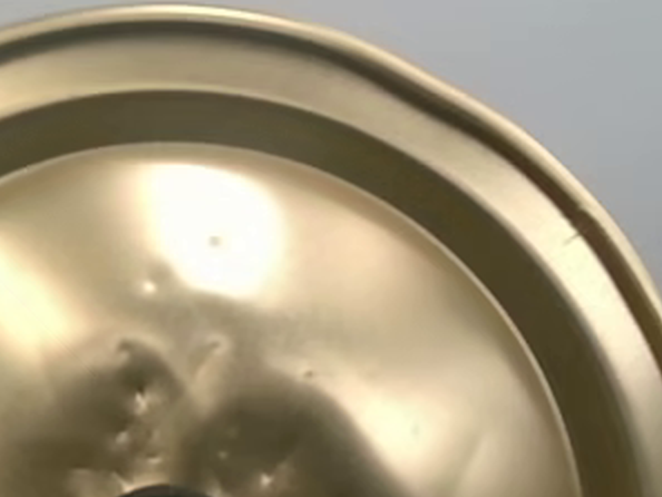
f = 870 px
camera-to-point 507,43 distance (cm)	43.3
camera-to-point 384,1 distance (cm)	40.6
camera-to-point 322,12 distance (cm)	39.5
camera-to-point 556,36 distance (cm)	44.1
